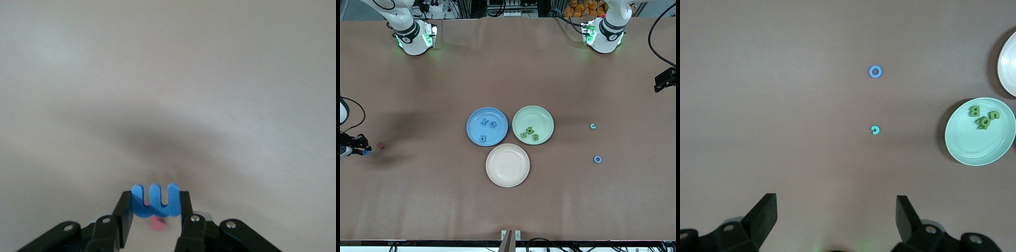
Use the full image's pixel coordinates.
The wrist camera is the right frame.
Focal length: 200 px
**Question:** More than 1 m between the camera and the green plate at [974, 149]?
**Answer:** No.

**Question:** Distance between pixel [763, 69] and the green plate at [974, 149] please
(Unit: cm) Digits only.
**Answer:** 64.9

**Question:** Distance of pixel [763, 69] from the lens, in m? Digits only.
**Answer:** 0.559

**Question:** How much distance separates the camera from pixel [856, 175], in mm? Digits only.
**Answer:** 624

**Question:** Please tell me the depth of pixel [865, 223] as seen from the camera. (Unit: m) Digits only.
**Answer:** 0.659

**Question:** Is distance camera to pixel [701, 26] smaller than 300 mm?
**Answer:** No.

